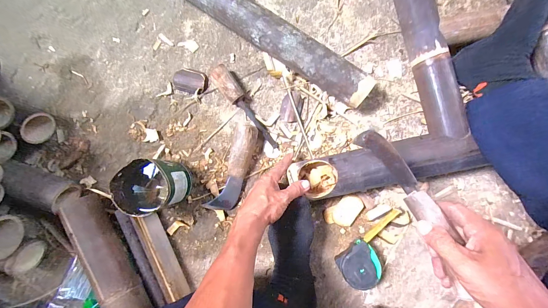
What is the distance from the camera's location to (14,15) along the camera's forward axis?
56.7 cm

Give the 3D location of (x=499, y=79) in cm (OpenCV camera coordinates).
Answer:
(40.0, -13.2, 44.8)

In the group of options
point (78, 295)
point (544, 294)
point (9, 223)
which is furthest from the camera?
point (78, 295)

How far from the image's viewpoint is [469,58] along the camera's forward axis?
19.40 inches

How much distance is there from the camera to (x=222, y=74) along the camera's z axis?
512 mm

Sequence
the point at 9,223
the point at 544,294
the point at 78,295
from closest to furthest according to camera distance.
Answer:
the point at 544,294
the point at 9,223
the point at 78,295

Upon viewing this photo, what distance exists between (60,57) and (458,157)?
0.85m

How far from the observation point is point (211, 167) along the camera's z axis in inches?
21.55

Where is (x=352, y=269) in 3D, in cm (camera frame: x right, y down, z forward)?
(15.2, 22.3, 48.7)

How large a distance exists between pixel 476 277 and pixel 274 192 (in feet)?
0.88

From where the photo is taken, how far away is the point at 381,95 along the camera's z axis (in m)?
0.55

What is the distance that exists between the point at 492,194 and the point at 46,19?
3.411 feet

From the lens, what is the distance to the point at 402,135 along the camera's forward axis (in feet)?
1.76

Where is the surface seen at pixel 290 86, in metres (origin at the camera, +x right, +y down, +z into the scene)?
(0.035, -0.146, 0.545)

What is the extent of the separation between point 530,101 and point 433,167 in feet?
0.56

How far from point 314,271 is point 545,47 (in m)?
0.62

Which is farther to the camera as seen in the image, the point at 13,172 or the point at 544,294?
the point at 13,172

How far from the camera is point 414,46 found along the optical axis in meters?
0.49

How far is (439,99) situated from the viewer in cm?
47.9

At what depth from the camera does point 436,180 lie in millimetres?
530

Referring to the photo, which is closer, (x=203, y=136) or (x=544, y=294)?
(x=544, y=294)

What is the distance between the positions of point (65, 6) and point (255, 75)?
454 millimetres

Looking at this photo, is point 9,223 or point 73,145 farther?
point 73,145
